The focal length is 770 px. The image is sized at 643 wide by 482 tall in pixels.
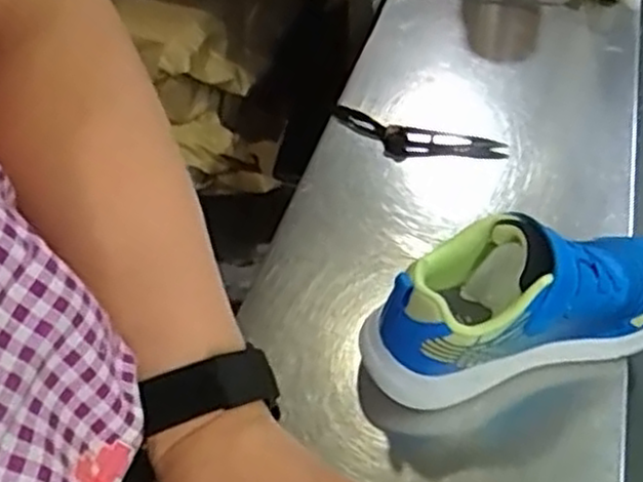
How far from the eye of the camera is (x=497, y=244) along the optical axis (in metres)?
0.482

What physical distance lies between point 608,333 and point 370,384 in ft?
0.519

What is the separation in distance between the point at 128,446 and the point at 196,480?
0.034m

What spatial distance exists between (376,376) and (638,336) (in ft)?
0.579

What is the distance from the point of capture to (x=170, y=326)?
323 millimetres

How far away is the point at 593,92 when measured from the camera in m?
0.701

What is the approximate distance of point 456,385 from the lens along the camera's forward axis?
0.467 m

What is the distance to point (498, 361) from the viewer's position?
0.461 m

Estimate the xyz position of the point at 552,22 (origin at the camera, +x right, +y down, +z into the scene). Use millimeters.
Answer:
(251, -237, 802)

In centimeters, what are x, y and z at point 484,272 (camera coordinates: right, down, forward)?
(10.7, 2.0, 49.3)

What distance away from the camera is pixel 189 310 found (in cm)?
32.9

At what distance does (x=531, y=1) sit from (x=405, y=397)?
528mm

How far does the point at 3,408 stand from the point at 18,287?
3.5cm

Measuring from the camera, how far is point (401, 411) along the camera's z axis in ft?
1.579

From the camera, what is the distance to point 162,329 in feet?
1.054

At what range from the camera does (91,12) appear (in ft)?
1.121

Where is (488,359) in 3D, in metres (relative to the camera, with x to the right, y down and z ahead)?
(0.101, 0.071, 0.454)
